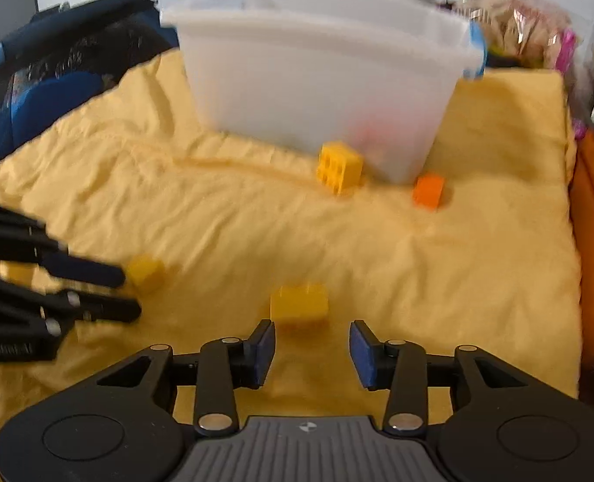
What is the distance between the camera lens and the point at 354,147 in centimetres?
26.6

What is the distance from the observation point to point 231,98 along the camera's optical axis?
0.918ft

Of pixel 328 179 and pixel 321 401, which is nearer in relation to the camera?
pixel 321 401

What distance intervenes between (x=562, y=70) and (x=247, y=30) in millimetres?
442

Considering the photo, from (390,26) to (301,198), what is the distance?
233 mm

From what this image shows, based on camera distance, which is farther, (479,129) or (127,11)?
(127,11)

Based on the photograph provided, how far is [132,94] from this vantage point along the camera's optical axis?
36.4cm

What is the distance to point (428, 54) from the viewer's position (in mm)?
167

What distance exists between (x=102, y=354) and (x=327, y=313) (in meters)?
0.14

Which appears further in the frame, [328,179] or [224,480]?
[328,179]

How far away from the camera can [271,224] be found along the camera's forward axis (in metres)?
0.23

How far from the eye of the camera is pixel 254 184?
261mm

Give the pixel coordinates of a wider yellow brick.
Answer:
(298, 305)

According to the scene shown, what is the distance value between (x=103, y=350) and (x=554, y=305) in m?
0.30

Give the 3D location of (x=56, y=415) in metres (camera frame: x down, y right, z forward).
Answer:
(0.036, -0.052, 0.047)

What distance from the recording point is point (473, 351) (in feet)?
0.27

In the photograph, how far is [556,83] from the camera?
285mm

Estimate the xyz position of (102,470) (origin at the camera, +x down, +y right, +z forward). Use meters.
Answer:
(0.038, -0.034, 0.037)
